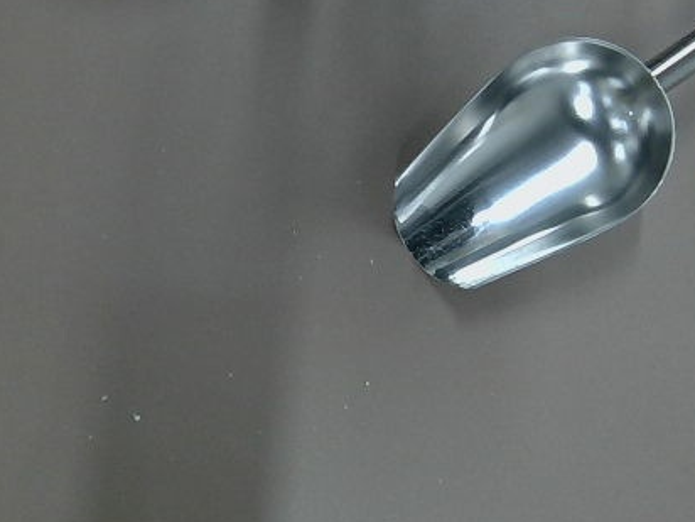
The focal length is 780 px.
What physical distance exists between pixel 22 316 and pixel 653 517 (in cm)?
34.1

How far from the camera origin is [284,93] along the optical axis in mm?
423

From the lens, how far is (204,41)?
42.6 cm

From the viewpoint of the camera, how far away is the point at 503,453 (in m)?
0.404

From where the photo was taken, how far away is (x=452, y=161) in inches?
15.51

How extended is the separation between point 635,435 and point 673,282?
0.083m

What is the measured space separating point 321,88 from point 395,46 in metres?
0.047

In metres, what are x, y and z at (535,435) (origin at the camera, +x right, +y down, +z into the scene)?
(0.098, 0.090, 0.405)

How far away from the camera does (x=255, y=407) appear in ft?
1.342

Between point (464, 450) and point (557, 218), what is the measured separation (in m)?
0.128

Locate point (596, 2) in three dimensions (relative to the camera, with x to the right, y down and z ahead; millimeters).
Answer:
(140, -145, 425)

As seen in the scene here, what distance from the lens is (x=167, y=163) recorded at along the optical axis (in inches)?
16.57

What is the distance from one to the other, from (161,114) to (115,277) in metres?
0.090

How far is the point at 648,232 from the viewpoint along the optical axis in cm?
41.3

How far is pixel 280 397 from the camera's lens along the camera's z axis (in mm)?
409

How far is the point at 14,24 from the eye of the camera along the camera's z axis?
42.9 cm

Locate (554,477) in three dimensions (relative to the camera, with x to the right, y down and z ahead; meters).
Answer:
(0.107, 0.111, 0.403)

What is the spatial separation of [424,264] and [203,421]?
139 millimetres
